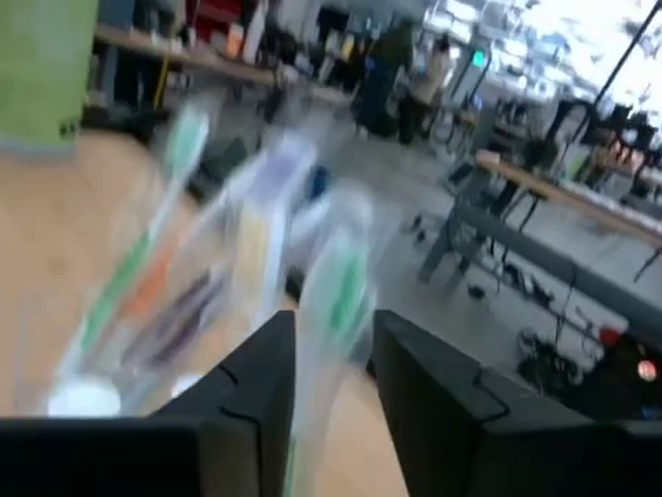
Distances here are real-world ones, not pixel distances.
Q: Kindly provide the distance between the point at (459,189) and the point at (550,390).
A: Going straight from the point at (459,189) to the point at (550,390) covers 1.35 m.
Q: Kindly provide the distance between the point at (69,111) and the point at (33,285).
A: Going straight from the point at (69,111) to the point at (33,285) covers 0.25 m.
Q: Kindly provide the distance between the point at (189,37) and the point at (146,86).
A: Going straight from the point at (189,37) to the point at (146,86) covers 0.35 m.
Q: Distance from camera: which is greater, the point at (33,285) or the point at (189,37)?
A: Between the point at (33,285) and the point at (189,37), the one lying at greater depth is the point at (189,37).
Q: 3 m: is the point at (550,390) farther than that from the camera? Write 1 for yes and 0 for no.
A: 0
Q: Depth reading at the point at (459,189)?
A: In camera coordinates, the point at (459,189) has a depth of 3.02 m.
